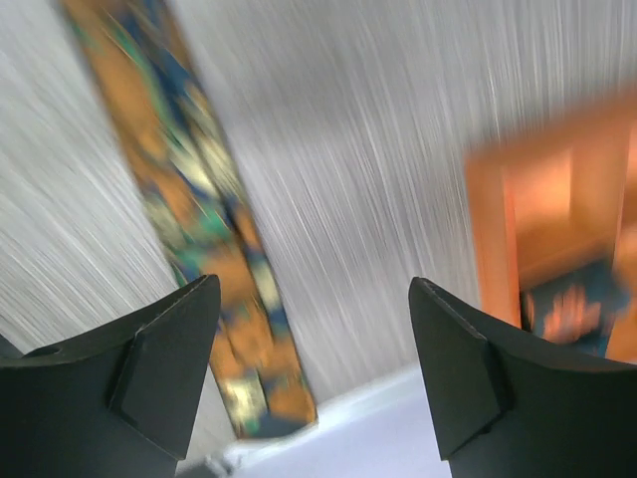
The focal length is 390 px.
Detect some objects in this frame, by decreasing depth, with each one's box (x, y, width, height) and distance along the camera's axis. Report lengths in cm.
- orange wooden box: [466, 90, 171, 237]; 31.1 cm
- dark blue object: [521, 260, 110, 97]; 28.6 cm

